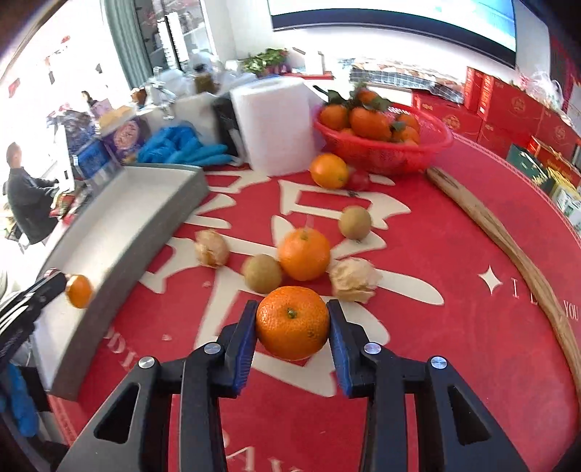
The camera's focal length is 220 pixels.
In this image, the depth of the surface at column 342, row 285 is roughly 12.7 cm.
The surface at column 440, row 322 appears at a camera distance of 12.0 cm.
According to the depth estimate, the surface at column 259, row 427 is 9.8 cm from the camera.
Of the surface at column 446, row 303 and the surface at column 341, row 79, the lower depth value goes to the surface at column 446, row 303.
